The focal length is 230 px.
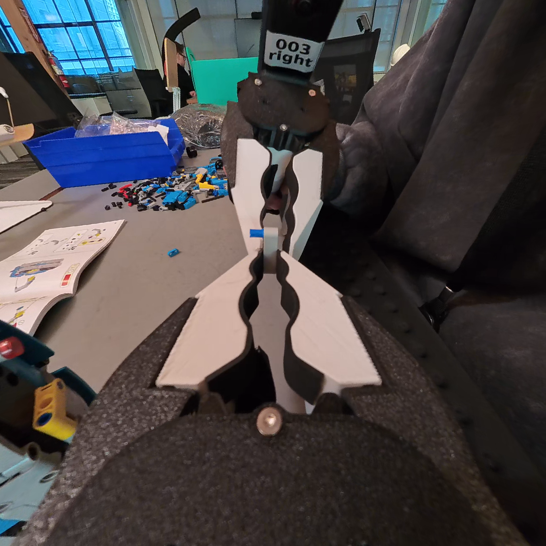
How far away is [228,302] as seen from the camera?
91 mm

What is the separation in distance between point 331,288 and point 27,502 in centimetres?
15.5

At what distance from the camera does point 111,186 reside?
21.21 inches

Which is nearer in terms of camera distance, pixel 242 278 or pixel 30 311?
pixel 242 278

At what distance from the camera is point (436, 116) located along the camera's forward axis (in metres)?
0.219

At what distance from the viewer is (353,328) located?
0.080m

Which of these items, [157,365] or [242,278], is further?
[242,278]

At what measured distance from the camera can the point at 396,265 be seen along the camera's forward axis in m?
0.286

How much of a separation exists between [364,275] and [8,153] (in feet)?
18.970

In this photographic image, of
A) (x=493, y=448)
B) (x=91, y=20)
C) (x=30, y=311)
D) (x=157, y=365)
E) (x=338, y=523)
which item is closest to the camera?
(x=338, y=523)

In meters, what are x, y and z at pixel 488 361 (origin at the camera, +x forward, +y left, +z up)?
(0.154, -0.144, -0.059)

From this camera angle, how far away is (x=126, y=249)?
1.104 ft

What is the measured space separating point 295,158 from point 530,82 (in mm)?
146

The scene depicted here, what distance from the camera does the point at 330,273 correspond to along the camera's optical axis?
244mm

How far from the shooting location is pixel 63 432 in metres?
0.100

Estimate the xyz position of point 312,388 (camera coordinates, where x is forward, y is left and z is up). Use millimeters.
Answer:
(71, -12, -36)

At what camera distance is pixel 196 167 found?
592 mm

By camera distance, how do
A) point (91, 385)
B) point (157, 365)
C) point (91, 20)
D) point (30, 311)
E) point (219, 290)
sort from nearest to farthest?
point (157, 365)
point (219, 290)
point (91, 385)
point (30, 311)
point (91, 20)

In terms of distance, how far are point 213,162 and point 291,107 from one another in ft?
1.727

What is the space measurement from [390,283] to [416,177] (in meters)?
0.105

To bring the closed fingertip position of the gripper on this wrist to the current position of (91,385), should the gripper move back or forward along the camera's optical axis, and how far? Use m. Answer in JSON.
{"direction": "forward", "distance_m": 0.034}

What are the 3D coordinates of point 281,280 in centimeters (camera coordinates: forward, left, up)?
(12.2, -0.5, -0.4)

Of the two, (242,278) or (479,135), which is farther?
(479,135)

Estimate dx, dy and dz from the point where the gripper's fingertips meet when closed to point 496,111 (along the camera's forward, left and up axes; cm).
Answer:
(0.3, -15.2, 9.5)

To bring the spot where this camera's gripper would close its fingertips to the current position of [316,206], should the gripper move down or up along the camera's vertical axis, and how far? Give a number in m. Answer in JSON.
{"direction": "up", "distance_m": 0.035}

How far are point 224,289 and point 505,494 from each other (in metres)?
0.171

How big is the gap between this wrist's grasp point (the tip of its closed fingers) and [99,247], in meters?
0.308
